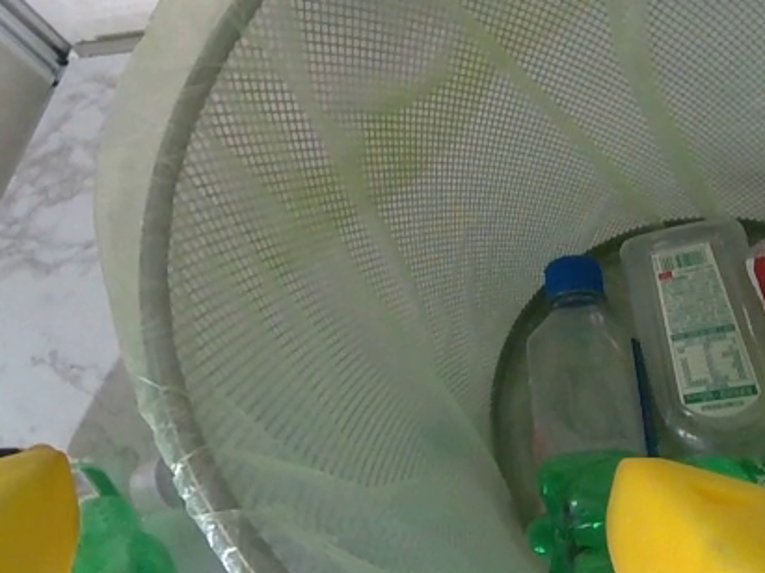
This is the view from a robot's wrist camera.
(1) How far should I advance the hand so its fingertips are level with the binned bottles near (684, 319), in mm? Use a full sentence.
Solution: The axial distance from the jaws to the binned bottles near (684, 319) is 216 millimeters.
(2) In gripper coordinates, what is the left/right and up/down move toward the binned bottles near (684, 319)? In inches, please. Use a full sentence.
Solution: The in-plane displacement from the gripper axis to the binned bottles near (684, 319) amounts to 6.1 inches right and 4.4 inches down.
